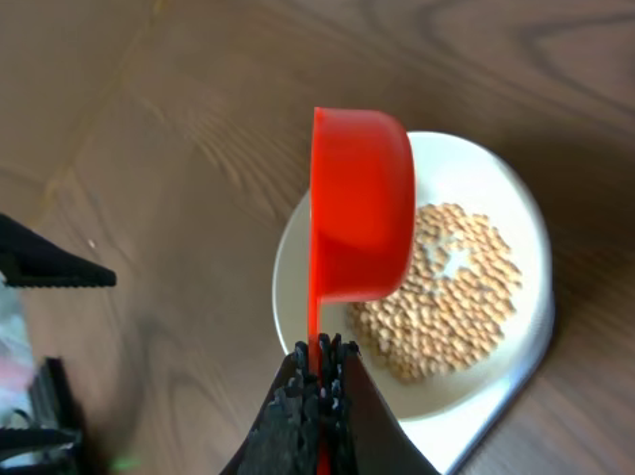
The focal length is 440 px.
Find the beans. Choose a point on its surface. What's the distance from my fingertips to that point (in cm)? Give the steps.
Where the fingertips would meet: pixel (308, 390), depth ≈ 9.5 cm
Beans: pixel (444, 292), depth ≈ 28.4 cm
Forward = object depth − fingertip depth = 28.4 − 9.5 = 18.9 cm
Right of the fingertips ≈ 8.8 cm
Down from the fingertips ≈ 0.7 cm
Total distance = √(forward² + right² + down²) = √(18.9² + 8.8² + 0.7²) = 20.9 cm
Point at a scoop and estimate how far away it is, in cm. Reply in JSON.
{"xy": [359, 211], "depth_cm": 11.0}
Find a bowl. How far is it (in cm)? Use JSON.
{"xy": [517, 217], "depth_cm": 22.1}
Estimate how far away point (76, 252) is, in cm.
73.7
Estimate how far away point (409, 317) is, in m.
0.292
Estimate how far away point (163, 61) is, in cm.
74.9
